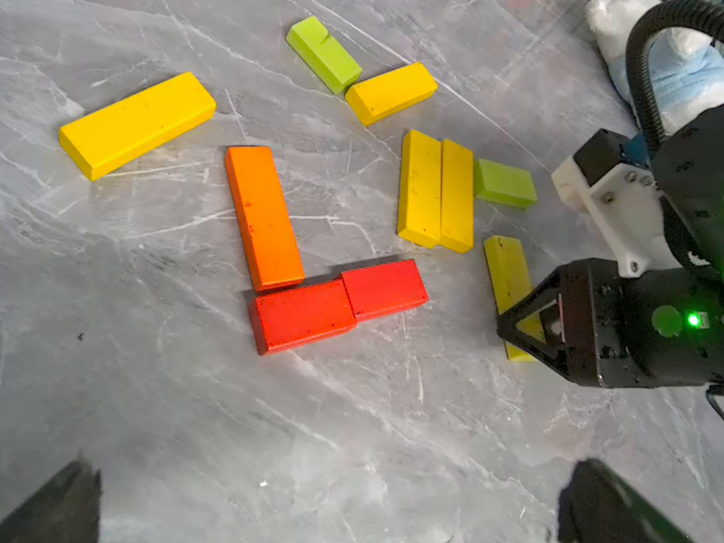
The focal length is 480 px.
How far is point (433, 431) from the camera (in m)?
0.30
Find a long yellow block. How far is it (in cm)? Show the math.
Position in the image: (422, 154)
Endpoints: (418, 244), (422, 133)
Apparent size = √((422 - 418)² + (244 - 133)²) = 111 px
Physical size ≈ 9.1 cm
Depth = focal length × physical size / apparent size = 480 × 9.1 / 111 = 39.4 cm
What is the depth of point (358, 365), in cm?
30.0
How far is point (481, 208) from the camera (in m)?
0.41
